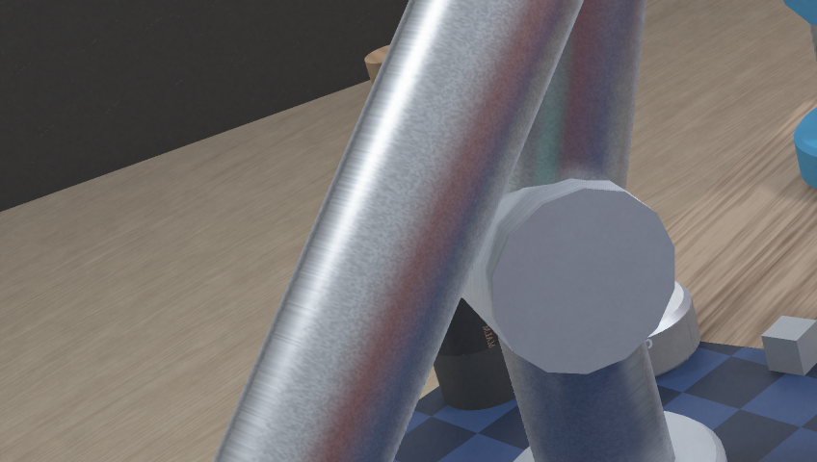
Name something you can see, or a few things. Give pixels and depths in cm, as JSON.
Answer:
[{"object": "cube", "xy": [791, 345], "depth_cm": 106.5}]

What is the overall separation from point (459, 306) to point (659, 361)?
0.126 meters

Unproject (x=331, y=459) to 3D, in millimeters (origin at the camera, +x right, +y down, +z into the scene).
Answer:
(-32, 97, 772)

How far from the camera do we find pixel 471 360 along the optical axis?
44.32 inches

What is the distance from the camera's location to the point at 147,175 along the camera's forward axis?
4612 mm

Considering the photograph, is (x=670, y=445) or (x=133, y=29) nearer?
(x=670, y=445)

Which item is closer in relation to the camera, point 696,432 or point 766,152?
point 696,432

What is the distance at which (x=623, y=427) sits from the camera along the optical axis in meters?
0.926

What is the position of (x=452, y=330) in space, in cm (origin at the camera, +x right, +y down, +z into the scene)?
(2.7, 6.1, 111.9)

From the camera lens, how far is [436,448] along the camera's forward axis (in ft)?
3.652

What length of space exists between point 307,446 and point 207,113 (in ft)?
13.135

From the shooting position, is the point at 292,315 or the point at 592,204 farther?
the point at 592,204

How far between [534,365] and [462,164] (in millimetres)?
161

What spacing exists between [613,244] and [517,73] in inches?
4.55

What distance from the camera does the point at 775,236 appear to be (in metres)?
1.242

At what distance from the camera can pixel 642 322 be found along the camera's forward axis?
891 mm

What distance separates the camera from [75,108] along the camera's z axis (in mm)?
4635

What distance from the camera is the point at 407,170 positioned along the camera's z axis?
787 mm
